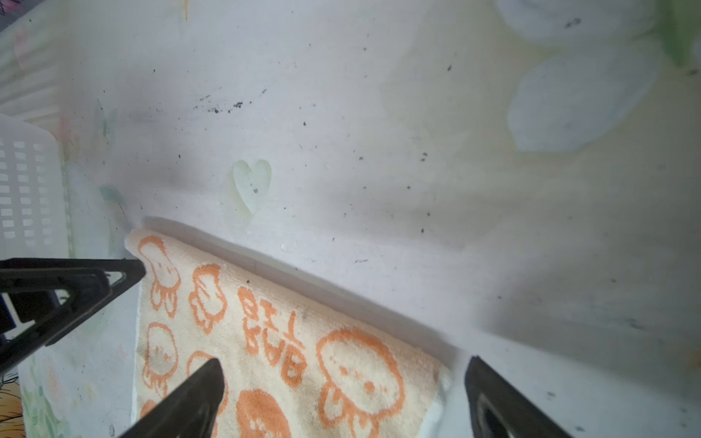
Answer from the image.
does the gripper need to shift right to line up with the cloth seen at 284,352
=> no
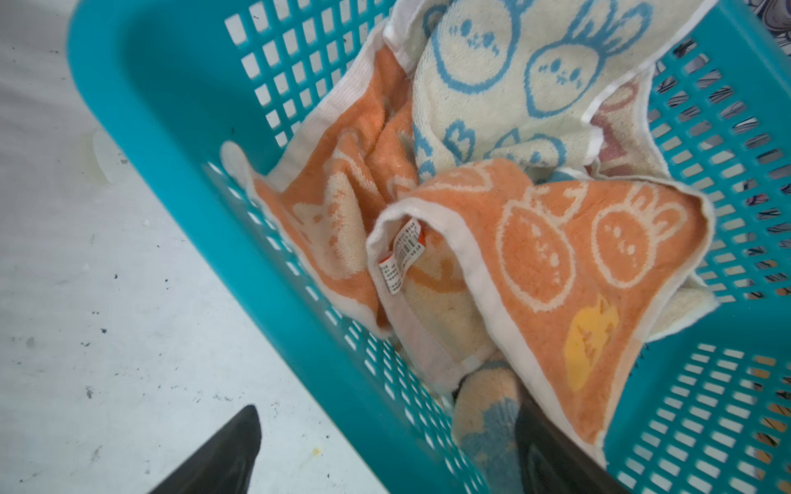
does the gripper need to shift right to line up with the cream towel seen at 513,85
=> yes
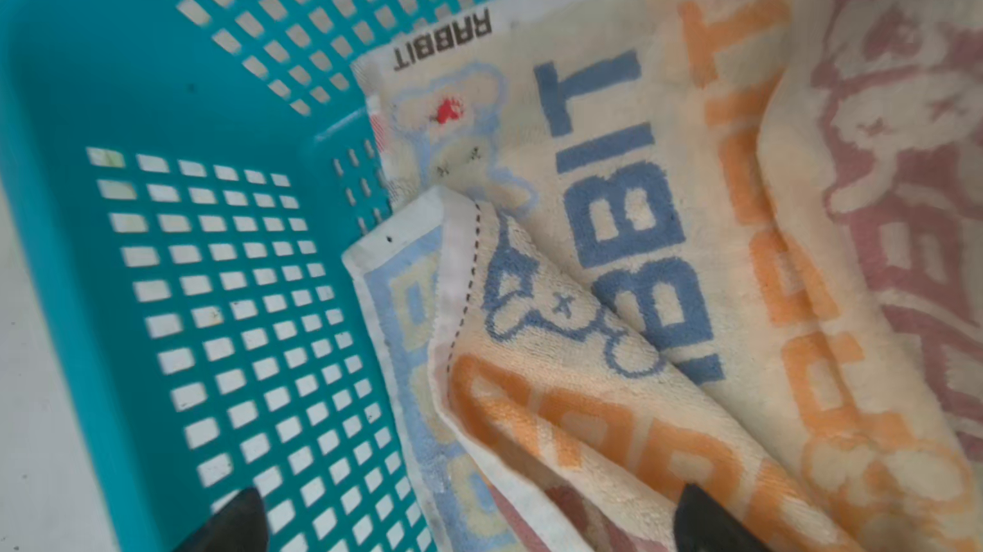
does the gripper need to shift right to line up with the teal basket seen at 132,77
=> no
